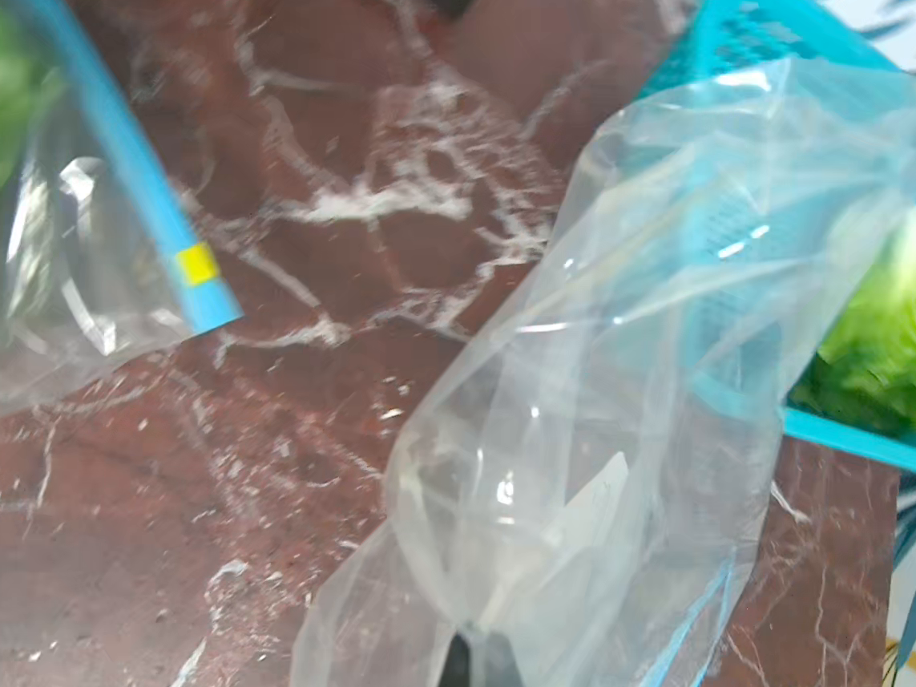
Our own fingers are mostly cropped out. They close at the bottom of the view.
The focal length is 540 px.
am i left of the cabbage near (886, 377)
Yep.
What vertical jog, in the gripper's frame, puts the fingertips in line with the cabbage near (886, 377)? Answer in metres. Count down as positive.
0.10
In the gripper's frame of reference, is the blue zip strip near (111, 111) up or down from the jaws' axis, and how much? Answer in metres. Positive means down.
-0.07
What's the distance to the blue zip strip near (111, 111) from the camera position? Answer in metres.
0.21
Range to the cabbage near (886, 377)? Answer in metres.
0.38
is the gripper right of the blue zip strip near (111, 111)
Yep.
